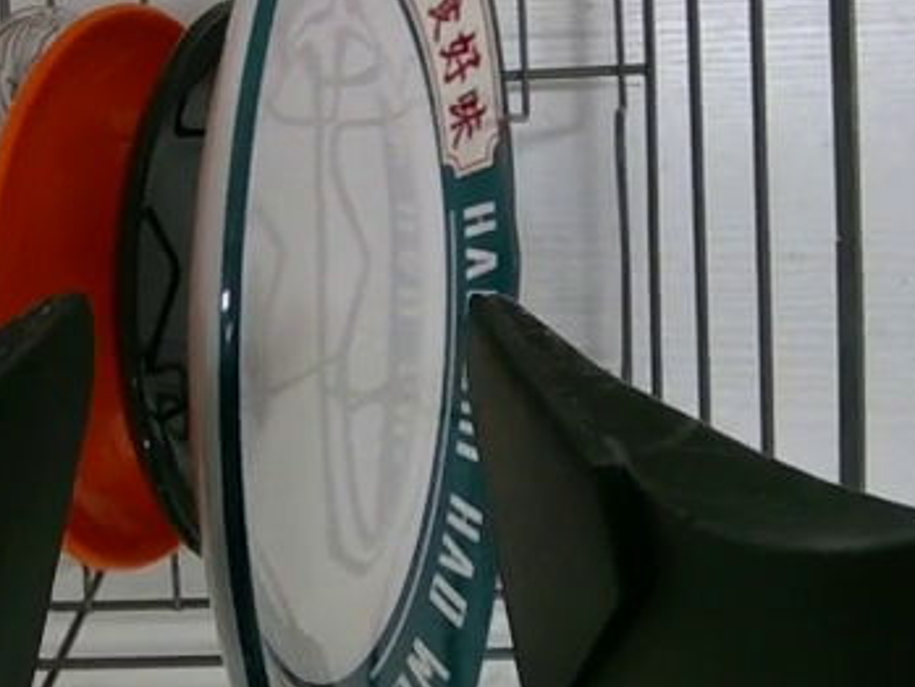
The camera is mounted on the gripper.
Would lifting the orange plate @ 45,242 straight up in the picture leave it on the right side of the image? -> No
If one arm comes in from the left edge of the photo and another from the right, which arm is farther from the black plate @ 155,242, right or left? -> Right
